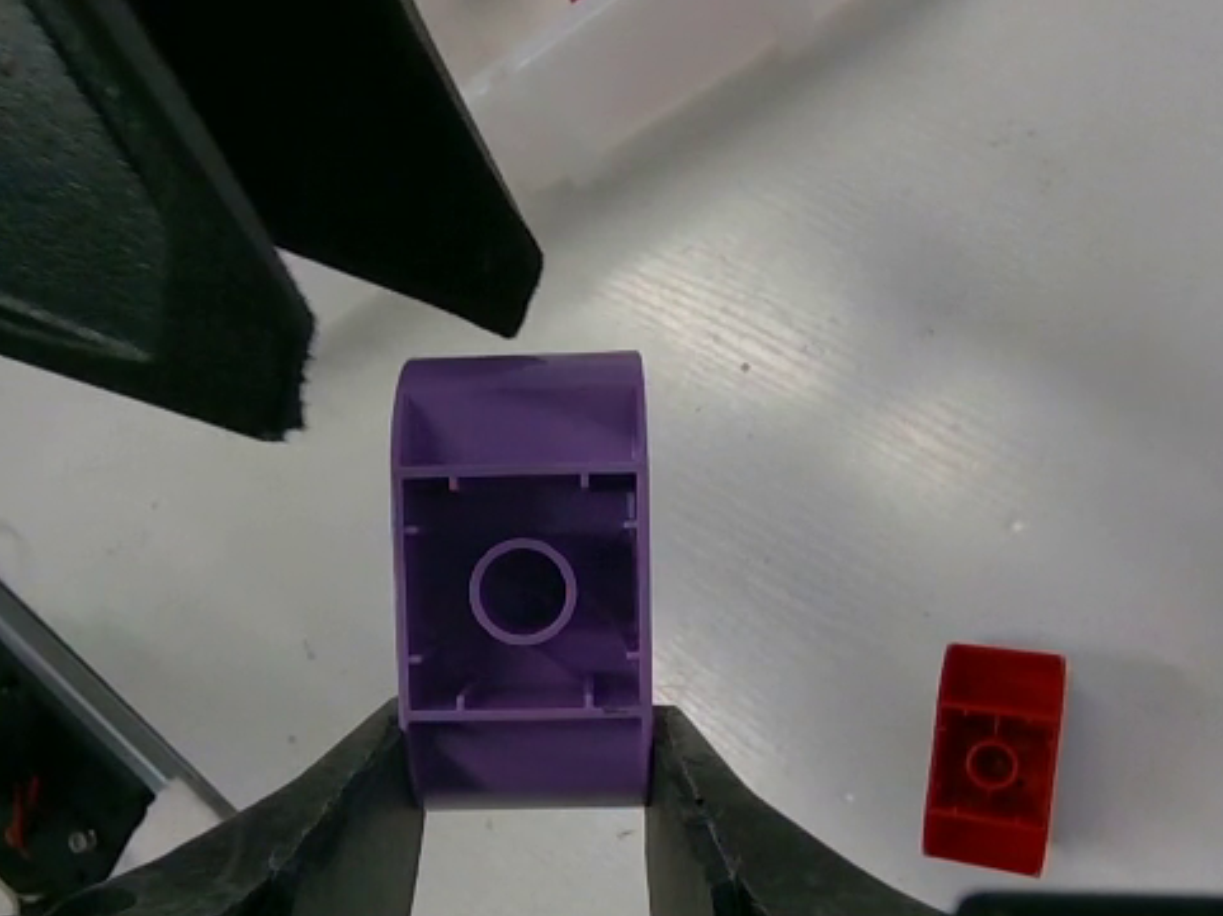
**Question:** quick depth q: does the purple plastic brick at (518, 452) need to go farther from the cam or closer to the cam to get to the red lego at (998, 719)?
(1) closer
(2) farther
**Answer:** 2

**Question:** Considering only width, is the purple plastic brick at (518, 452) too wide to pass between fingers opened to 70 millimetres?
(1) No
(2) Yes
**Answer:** 1

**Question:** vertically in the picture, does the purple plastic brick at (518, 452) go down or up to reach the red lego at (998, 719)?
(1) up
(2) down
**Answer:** 2

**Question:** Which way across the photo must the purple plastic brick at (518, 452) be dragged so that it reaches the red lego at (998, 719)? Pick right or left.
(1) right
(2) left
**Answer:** 1

